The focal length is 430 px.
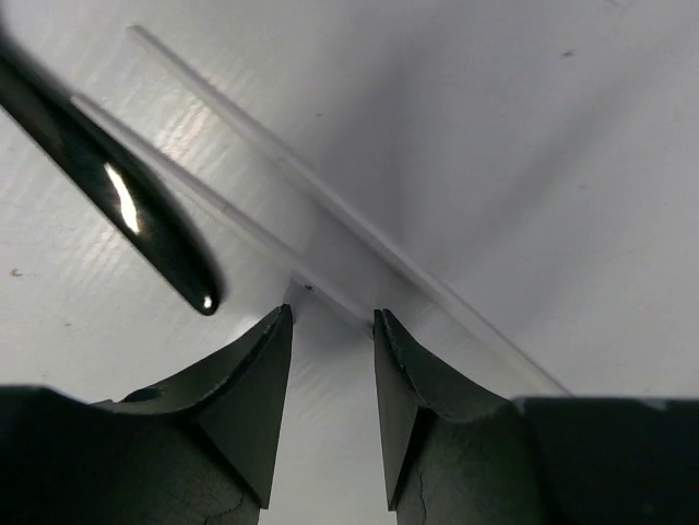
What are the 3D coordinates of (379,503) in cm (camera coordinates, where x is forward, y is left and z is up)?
(19.5, -1.5, -10.9)

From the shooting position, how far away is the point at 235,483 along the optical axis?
0.081 m

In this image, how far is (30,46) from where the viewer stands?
11.1cm

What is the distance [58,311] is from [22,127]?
61 millimetres

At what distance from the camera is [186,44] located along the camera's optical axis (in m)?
0.113

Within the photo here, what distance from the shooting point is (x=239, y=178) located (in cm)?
12.9

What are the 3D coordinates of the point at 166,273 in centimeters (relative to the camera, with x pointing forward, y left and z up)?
(13.5, 5.7, -0.3)

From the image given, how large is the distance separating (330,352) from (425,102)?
91 millimetres

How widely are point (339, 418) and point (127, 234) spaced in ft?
0.342

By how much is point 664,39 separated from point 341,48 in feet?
0.304

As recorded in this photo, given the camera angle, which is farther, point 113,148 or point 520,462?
point 113,148

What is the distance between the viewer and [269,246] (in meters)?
0.139

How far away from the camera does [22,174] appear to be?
124 mm

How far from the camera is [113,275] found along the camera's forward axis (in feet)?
0.457

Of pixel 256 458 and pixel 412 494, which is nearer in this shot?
pixel 412 494

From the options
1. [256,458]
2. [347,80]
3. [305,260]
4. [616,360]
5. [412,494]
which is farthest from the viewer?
[616,360]

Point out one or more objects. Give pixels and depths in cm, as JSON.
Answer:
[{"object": "dark utensil", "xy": [119, 191], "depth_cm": 12.4}, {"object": "white stick", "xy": [362, 224], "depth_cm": 13.8}]

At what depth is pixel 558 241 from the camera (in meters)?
0.146
